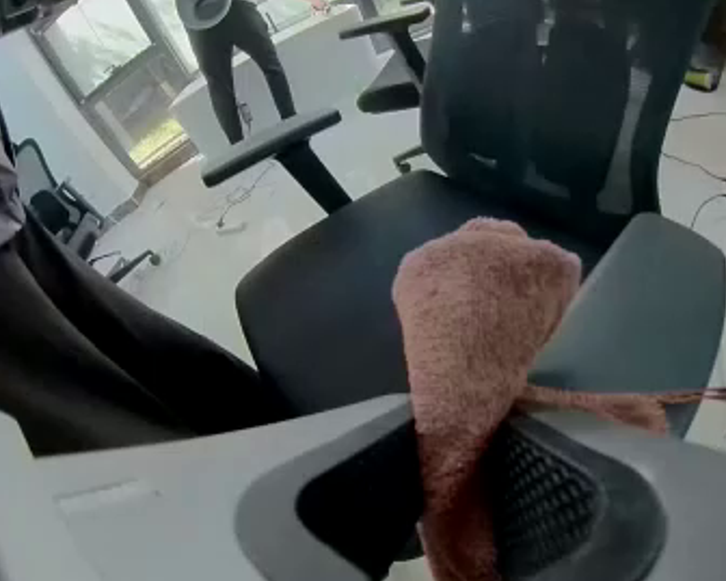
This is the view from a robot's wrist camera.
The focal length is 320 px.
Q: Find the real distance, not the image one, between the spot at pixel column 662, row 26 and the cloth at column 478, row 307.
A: 398 millimetres
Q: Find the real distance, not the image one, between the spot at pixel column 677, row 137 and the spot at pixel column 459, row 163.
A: 1107 millimetres
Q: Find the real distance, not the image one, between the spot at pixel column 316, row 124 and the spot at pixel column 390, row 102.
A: 502 millimetres
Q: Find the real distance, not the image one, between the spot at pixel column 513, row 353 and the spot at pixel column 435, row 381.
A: 24 millimetres
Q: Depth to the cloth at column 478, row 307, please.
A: 89 millimetres
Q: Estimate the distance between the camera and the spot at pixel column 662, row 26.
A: 176 millimetres
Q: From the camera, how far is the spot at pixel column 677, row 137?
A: 791 millimetres
